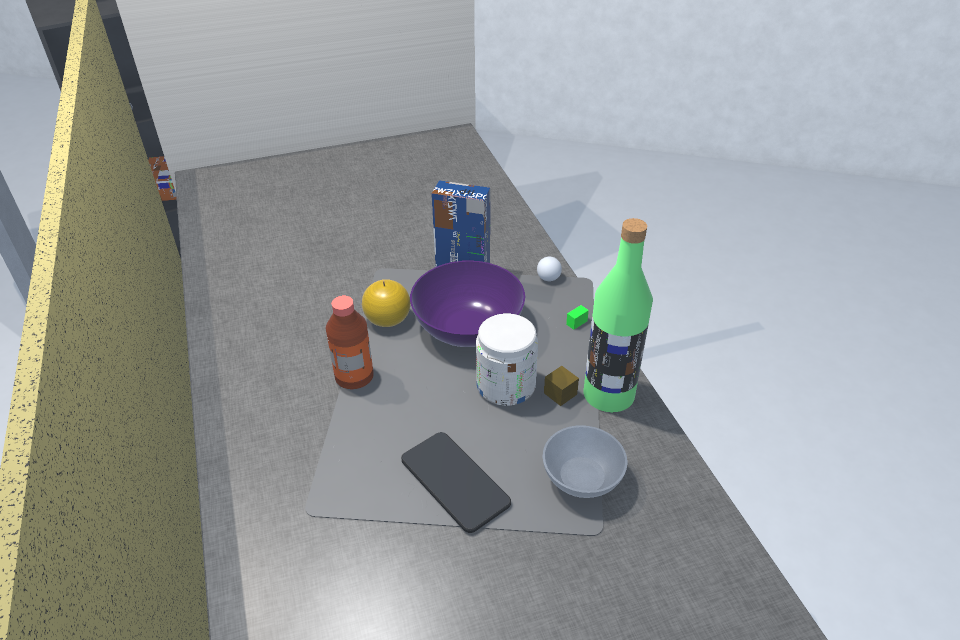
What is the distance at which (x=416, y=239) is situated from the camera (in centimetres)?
144.4

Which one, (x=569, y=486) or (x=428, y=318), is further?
(x=428, y=318)

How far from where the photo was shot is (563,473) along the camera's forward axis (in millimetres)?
1033

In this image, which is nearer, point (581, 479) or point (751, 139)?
point (581, 479)

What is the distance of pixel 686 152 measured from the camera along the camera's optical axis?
3.473m

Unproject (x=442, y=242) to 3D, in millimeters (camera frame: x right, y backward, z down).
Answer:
(-62, -1282, -129)

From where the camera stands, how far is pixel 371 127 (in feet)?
5.622

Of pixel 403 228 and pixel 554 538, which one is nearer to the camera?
pixel 554 538

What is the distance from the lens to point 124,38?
1787 millimetres

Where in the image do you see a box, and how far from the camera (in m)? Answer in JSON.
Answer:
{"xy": [461, 222], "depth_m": 1.245}

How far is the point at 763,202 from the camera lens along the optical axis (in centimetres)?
318.5

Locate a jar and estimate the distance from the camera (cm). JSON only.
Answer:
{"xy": [506, 359], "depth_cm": 106.6}

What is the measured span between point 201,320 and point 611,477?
2.347ft

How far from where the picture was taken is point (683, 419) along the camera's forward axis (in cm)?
231.0

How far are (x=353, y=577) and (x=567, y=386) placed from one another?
1.297 ft

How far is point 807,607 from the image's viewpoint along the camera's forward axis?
6.113 feet

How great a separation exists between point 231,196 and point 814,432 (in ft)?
5.725

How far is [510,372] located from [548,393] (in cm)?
9.2

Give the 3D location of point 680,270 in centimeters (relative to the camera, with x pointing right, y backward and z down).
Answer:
(74.0, -284.9, -18.3)
